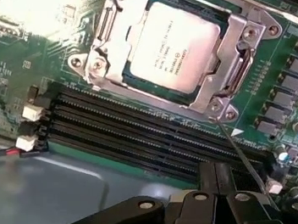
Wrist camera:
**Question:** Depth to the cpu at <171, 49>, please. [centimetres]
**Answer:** Roughly 17.5 centimetres from the viewpoint.

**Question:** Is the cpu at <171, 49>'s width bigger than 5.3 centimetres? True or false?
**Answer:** False

